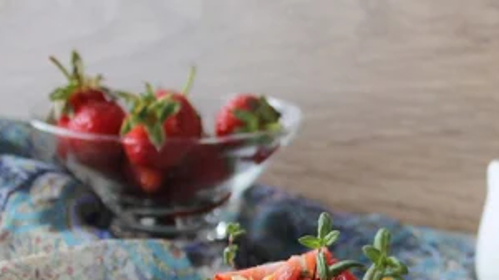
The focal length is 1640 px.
1. Depth of the point at (x=398, y=37) minus depth of the point at (x=496, y=232) (metres)? Round it. Tell me briefly.
Approximately 0.14 m.
2. nearer the camera? the point at (x=413, y=144) or the glass bowl of strawberries at pixel (x=159, y=149)
Tell me briefly.
the glass bowl of strawberries at pixel (x=159, y=149)
3. Depth estimate for the point at (x=491, y=4), please. Answer in metres. Round it. Tell me briefly.
It's 0.94 m away.
4. How far do you reckon the point at (x=496, y=232) is from the glass bowl of strawberries at pixel (x=159, y=149) (metres)? Round it. Tell me briefly.
Around 0.18 m, point to point.
